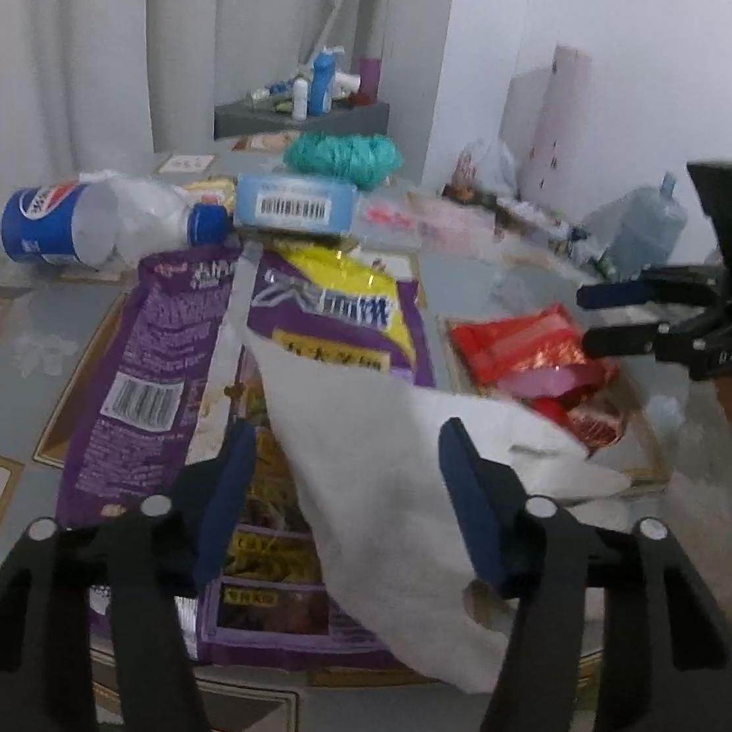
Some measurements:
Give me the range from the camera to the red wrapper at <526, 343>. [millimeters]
220 mm
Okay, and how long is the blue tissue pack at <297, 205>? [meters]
0.079 m
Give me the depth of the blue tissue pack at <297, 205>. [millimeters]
249 mm
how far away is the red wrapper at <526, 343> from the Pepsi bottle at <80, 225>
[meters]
0.301 m
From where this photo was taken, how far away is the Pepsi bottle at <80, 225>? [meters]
0.234 m
